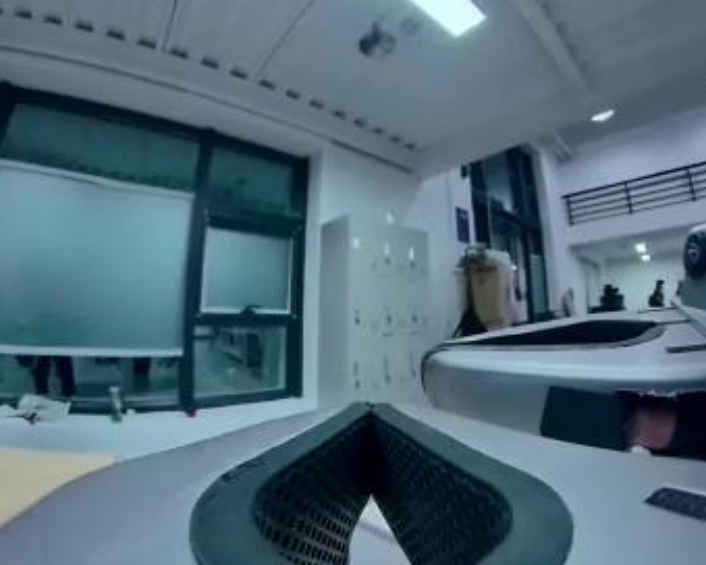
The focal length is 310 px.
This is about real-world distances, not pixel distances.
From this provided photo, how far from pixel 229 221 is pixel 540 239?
641.9 cm

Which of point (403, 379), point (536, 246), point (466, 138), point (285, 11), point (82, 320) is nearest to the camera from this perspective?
point (285, 11)

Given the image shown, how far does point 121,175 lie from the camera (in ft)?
6.41

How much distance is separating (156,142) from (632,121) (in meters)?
8.51

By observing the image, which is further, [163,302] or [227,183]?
[227,183]

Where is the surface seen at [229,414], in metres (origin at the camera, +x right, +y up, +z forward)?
(-0.892, -0.965, 2.151)

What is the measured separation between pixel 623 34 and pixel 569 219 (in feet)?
21.10

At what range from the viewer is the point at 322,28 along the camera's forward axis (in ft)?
5.30

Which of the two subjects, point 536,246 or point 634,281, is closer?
point 536,246

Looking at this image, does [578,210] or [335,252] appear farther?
[578,210]

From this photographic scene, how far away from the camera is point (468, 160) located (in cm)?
283.0

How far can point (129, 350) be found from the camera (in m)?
1.93

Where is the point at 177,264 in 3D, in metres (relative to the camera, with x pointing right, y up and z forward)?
(-1.297, 0.112, 2.167)

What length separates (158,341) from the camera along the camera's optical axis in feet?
6.75

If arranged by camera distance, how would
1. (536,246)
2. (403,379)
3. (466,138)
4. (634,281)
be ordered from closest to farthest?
(403,379) < (466,138) < (536,246) < (634,281)

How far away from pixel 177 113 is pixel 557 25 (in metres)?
2.75

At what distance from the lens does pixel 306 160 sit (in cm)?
282.6

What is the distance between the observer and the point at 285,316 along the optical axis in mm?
2656

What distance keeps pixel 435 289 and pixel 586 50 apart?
2.59 meters

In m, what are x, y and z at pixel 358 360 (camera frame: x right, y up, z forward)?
(0.035, -0.545, 2.176)

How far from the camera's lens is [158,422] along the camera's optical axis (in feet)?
5.92

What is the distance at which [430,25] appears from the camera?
155.0 centimetres

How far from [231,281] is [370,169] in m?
1.67
